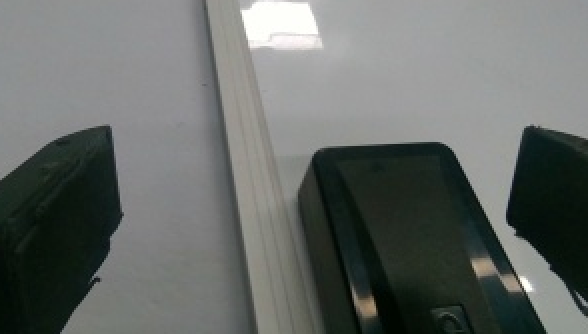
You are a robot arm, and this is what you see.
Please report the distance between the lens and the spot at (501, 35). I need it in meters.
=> About 0.252 m
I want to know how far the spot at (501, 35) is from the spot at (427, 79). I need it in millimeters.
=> About 70 mm
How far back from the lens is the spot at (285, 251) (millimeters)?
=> About 145 mm
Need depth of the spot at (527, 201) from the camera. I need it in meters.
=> About 0.098 m
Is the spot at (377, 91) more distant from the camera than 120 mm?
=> Yep
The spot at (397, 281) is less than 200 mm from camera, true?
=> Yep
